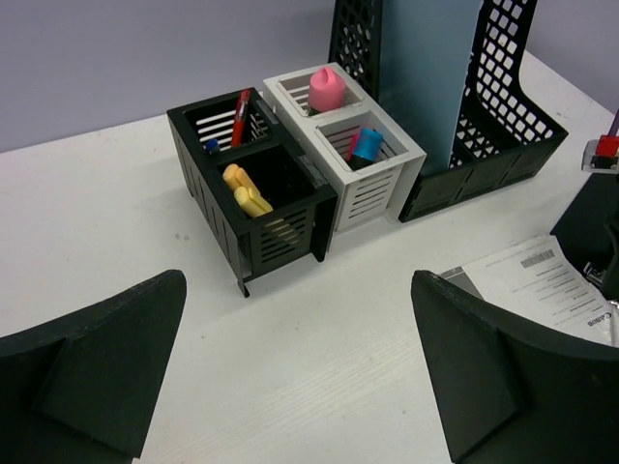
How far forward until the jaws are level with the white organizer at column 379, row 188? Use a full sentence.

The approach depth from the fingertips to the white organizer is about 235 millimetres.

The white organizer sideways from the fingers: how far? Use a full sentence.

To line the gripper up with the white organizer, it needs to move 83 millimetres to the right.

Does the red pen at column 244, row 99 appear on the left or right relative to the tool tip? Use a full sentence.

The red pen at column 244, row 99 is positioned to the gripper's left.

